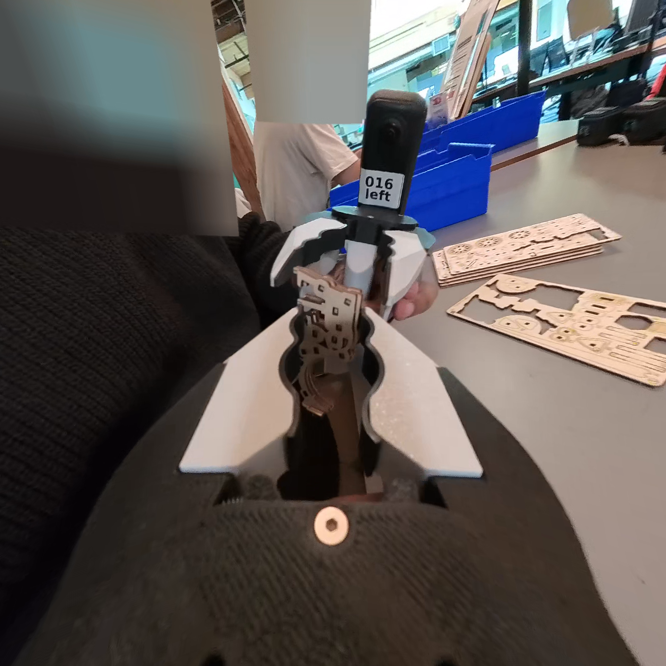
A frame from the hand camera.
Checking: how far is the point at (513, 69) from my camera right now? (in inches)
around 169.5 inches

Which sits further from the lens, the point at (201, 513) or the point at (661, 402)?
the point at (661, 402)

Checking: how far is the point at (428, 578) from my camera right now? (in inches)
around 1.7 inches

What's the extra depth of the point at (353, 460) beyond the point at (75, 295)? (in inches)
around 2.2 inches

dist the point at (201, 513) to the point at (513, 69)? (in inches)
around 257.1 inches

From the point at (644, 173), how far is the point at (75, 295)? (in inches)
around 27.0 inches

